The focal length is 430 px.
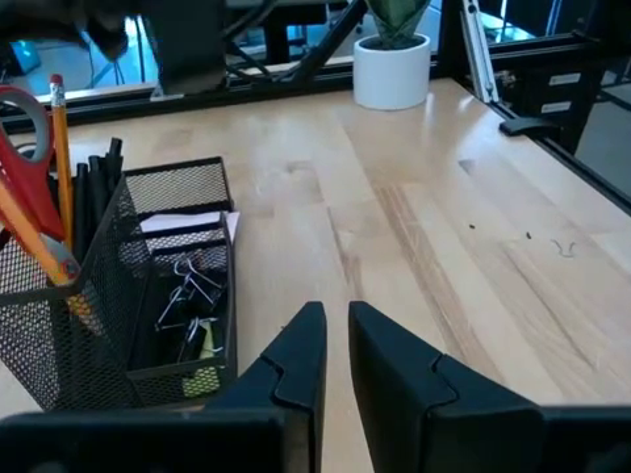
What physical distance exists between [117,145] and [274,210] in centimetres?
16.7

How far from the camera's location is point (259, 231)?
36.2 centimetres

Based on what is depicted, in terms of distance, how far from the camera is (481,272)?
1.008 ft

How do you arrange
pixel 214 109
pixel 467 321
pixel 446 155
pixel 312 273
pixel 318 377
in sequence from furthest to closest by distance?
pixel 214 109
pixel 446 155
pixel 312 273
pixel 467 321
pixel 318 377

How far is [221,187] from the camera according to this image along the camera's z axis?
1.233ft

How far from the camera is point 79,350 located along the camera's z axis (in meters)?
0.20

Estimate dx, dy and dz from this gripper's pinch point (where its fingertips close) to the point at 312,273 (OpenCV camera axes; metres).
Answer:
(-0.007, 0.008, 0.207)

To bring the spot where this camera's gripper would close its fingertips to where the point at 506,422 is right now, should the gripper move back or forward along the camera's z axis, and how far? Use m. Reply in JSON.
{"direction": "back", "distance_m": 0.070}

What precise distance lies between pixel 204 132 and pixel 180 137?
31 mm

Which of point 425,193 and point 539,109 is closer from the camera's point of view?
point 425,193

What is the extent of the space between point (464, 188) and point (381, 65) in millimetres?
214

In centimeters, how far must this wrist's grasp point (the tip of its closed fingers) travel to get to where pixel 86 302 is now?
13.2

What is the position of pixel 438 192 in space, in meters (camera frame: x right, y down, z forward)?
(0.111, -0.040, 0.392)

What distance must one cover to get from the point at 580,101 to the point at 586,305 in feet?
1.77

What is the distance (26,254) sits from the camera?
213mm

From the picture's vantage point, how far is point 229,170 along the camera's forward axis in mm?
456

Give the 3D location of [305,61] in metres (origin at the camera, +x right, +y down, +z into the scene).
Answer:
(-0.015, -0.249, 0.606)

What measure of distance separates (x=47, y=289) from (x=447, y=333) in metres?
0.22

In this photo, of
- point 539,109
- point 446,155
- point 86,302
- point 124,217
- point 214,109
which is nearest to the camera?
point 86,302

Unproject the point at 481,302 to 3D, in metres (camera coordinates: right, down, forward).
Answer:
(0.109, 0.044, 0.284)

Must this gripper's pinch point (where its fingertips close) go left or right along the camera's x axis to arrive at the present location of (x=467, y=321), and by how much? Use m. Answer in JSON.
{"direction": "right", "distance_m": 0.091}

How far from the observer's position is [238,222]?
37.5cm

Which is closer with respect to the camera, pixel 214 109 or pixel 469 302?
pixel 469 302

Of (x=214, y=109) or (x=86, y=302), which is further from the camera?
(x=214, y=109)

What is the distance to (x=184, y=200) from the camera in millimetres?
382

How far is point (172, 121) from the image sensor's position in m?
0.58

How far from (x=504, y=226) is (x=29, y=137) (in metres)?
0.61
